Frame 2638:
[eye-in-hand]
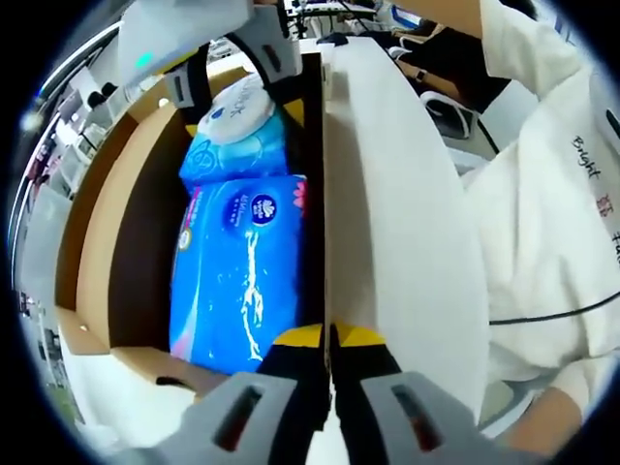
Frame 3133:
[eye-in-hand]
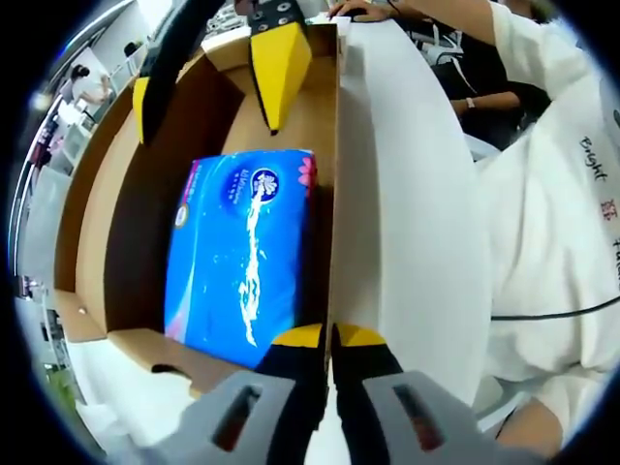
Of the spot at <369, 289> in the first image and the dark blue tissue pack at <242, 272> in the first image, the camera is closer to the dark blue tissue pack at <242, 272> in the first image.
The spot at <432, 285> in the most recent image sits 15.3 centimetres from the camera.
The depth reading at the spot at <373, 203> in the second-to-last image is 19.4 centimetres.
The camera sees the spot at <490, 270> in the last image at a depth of 15.0 centimetres.
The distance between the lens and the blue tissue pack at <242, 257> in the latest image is 10.4 centimetres.
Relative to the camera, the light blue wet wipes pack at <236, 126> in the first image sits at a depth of 11.8 centimetres.
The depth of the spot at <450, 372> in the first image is 12.7 centimetres.
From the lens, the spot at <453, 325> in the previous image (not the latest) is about 14.5 centimetres away.
